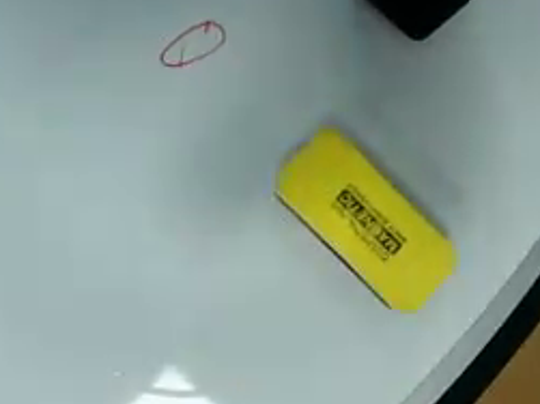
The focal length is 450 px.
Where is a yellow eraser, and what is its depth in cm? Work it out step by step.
Pixel: (334, 188)
Endpoints: (297, 152), (434, 288)
Apparent span = sqrt((434 - 297)**2 + (288 - 152)**2) = 193 px
Real span ~ 10.9 cm
Distance = focal length * real span / apparent span = 450 * 10.9 / 193 = 25.4 cm
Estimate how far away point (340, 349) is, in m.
0.270
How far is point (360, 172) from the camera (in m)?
0.246
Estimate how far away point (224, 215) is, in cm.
27.3
